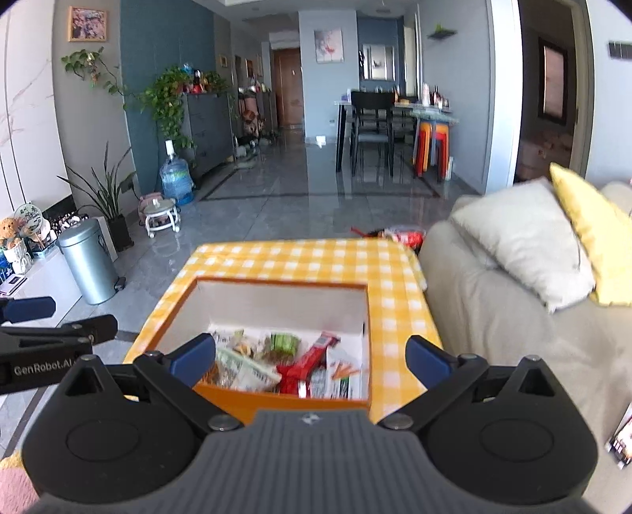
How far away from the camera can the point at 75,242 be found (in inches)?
41.35

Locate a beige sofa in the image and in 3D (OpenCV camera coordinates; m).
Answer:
(514, 336), at (0.405, 0.140, 0.484)

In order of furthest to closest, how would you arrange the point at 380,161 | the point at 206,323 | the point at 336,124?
1. the point at 336,124
2. the point at 380,161
3. the point at 206,323

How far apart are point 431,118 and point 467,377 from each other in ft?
8.883

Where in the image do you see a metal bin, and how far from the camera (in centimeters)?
[89, 261], 113.4 centimeters

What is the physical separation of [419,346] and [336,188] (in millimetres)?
2481

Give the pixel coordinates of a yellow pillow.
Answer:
(593, 229)

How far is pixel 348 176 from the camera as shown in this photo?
9.185ft

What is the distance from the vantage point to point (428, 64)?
2835 mm

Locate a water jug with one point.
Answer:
(176, 178)

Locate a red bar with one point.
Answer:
[312,356]

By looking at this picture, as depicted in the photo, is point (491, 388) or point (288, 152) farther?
point (288, 152)

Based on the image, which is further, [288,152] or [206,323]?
[288,152]

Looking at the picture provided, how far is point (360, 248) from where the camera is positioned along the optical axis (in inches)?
29.85

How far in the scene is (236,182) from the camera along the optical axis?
2.815m

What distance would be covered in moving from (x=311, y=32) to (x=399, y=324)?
15.986ft

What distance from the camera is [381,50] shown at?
12.548 ft

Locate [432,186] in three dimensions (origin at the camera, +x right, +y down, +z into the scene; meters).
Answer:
(1.104, -0.742, 2.502)

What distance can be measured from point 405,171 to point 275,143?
8.351 ft

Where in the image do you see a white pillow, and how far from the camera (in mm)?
(525,241), 569 mm

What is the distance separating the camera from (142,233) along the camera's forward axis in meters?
1.925

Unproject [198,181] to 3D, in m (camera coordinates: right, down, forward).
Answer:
(-1.193, -0.892, 2.835)

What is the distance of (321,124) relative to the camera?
4418 mm
